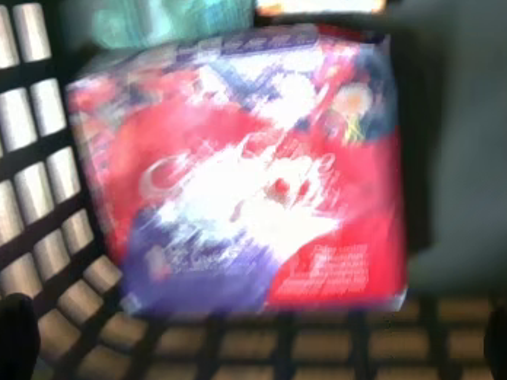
Point to the pouch, then give the depth in inches.
Answer:
[248, 169], 8 in
